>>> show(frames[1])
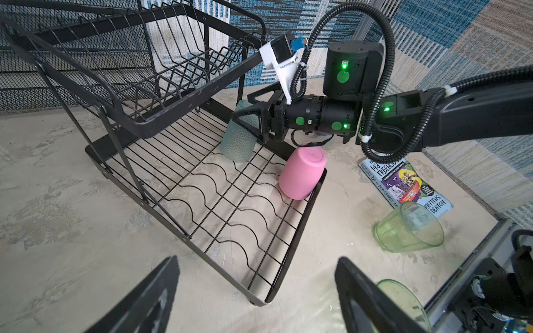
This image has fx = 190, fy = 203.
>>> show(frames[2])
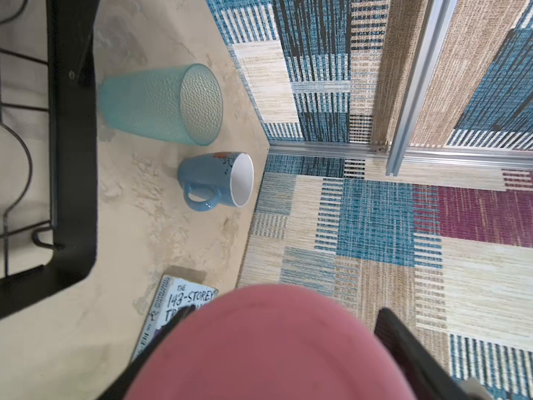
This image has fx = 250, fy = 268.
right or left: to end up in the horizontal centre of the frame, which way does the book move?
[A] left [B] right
B
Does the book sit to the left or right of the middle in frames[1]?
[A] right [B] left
A
